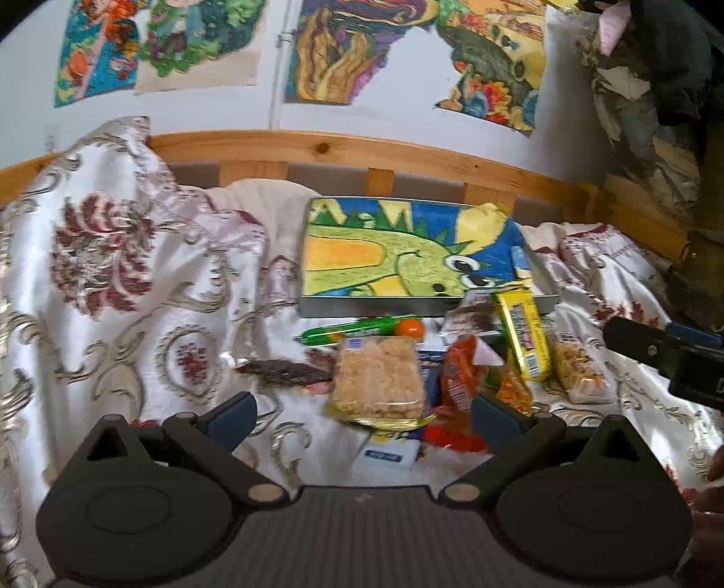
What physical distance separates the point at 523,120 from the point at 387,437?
69.8 centimetres

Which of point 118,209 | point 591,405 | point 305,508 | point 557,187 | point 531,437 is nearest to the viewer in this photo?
point 305,508

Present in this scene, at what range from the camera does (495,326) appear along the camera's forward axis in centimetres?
36.1

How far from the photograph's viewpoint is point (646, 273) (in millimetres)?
418

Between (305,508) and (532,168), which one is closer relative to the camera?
(305,508)

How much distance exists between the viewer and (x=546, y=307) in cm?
41.7

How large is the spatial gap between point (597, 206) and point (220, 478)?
83.2cm

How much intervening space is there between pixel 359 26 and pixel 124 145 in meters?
0.458

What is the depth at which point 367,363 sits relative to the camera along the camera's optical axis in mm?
292

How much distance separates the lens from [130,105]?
443 millimetres

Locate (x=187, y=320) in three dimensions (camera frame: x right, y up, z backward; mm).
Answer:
(-158, -6, -271)

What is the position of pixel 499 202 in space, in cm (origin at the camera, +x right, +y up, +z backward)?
(26.9, 22.1, -60.2)

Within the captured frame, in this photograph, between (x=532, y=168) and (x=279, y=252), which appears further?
(x=532, y=168)

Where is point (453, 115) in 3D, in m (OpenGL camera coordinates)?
(0.178, 0.396, -0.568)

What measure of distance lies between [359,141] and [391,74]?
6.72 inches

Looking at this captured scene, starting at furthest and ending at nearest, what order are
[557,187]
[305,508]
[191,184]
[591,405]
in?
[557,187] → [191,184] → [591,405] → [305,508]

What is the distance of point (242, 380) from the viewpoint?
0.893ft

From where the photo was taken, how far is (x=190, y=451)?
0.071 metres

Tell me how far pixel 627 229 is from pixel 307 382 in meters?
0.724

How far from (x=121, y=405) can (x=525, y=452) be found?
0.235 meters

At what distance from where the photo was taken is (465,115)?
56.9 centimetres

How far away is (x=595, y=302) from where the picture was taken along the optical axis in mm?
410

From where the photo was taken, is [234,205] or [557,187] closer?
[234,205]
